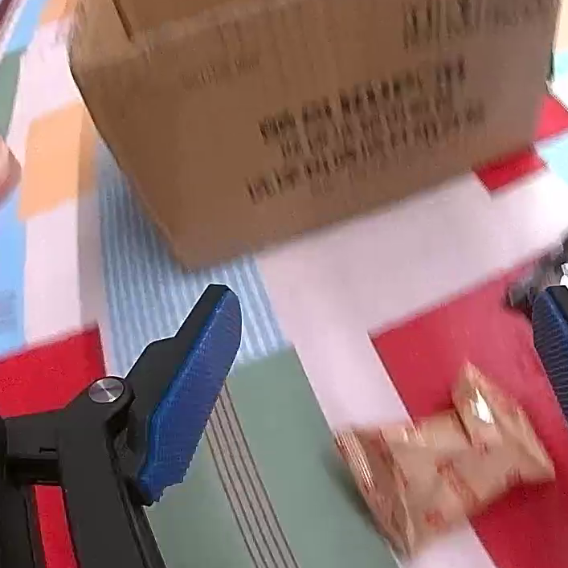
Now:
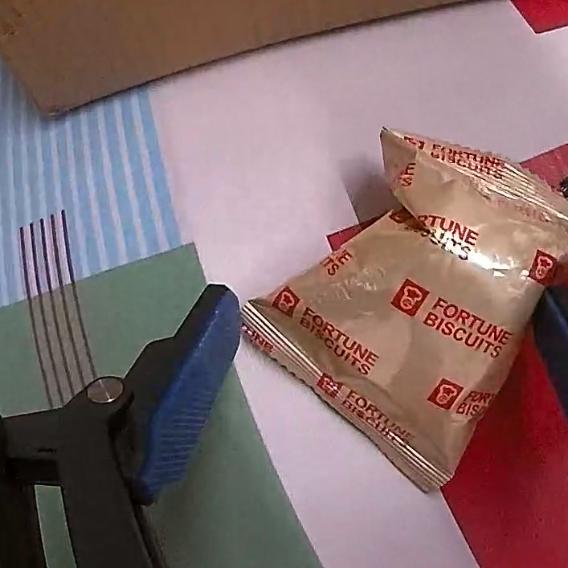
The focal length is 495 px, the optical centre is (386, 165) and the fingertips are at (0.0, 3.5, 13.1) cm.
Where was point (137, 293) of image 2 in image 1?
[261, 375]
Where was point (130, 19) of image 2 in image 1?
[246, 222]
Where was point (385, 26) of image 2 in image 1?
[395, 205]
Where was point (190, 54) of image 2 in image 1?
[280, 233]
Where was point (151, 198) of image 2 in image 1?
[264, 318]
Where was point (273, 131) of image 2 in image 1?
[333, 275]
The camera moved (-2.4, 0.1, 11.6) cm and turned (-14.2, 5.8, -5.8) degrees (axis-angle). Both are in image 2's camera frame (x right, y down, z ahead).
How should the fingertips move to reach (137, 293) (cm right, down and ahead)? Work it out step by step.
Match in image 1: (261, 375)
Lens distortion: too large to triangulate
Depth ≈ 12.6 cm
Right of the camera ≈ -7.1 cm
Down from the camera ≈ 3.7 cm
Offset = (right, down, depth) − fingertips = (-7.1, 3.7, 12.6) − (0.0, 3.5, 13.1) = (-7.1, 0.2, -0.5) cm
Between the fingers? no
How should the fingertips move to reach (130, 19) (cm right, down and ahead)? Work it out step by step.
Match in image 1: (246, 222)
Lens distortion: too large to triangulate
Depth ≈ 12.7 cm
Right of the camera ≈ -7.5 cm
Down from the camera ≈ -4.3 cm
Offset = (right, down, depth) − fingertips = (-7.5, -4.3, 12.7) − (0.0, 3.5, 13.1) = (-7.5, -7.8, -0.4) cm
Between the fingers? no
